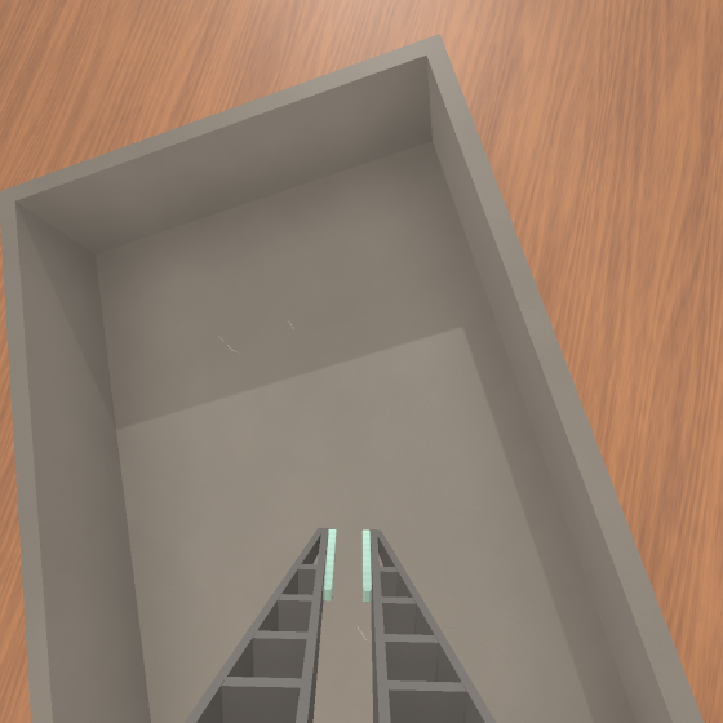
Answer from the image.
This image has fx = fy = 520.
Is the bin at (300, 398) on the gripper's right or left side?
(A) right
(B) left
B
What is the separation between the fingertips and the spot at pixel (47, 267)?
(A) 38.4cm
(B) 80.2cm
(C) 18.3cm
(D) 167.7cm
C
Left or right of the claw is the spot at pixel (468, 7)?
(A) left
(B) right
B
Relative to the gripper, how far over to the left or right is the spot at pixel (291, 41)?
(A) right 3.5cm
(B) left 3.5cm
B
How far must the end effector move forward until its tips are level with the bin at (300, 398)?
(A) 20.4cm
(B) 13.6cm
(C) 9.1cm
C
